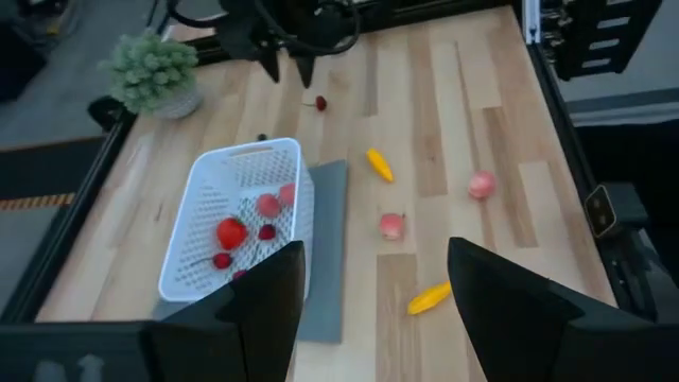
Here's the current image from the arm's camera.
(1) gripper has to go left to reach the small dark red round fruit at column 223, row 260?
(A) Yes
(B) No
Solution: (A) Yes
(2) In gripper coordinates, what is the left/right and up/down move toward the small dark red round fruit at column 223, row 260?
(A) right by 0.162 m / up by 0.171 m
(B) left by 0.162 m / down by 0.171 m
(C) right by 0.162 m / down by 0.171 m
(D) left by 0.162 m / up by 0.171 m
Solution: (B) left by 0.162 m / down by 0.171 m
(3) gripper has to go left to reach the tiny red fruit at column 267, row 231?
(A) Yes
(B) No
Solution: (A) Yes
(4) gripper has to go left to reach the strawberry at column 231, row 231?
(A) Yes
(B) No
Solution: (A) Yes
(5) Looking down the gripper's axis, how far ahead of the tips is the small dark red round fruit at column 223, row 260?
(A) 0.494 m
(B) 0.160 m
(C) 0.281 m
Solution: (C) 0.281 m
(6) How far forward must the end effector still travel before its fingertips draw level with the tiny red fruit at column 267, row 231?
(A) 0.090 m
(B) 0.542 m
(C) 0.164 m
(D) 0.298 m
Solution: (D) 0.298 m
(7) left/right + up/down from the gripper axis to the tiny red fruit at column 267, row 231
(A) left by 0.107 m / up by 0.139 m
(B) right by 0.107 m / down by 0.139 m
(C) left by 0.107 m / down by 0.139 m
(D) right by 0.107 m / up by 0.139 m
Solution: (C) left by 0.107 m / down by 0.139 m
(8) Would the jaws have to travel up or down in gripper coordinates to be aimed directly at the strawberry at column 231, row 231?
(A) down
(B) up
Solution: (A) down
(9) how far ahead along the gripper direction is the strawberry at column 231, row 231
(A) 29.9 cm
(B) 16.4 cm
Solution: (A) 29.9 cm
